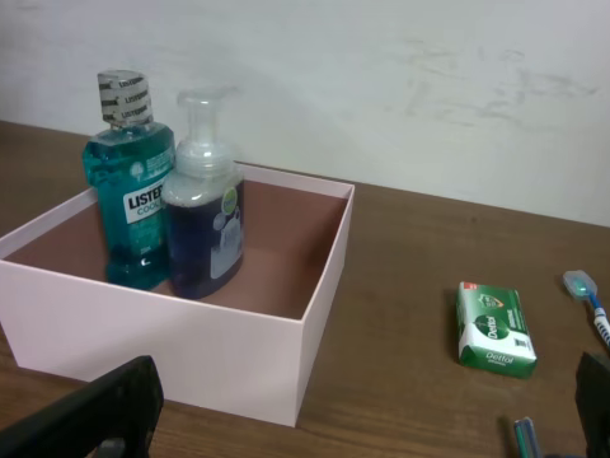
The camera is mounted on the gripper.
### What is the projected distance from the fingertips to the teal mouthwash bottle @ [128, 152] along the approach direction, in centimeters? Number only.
21.3

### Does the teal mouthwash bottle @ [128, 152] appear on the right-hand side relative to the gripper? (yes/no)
no

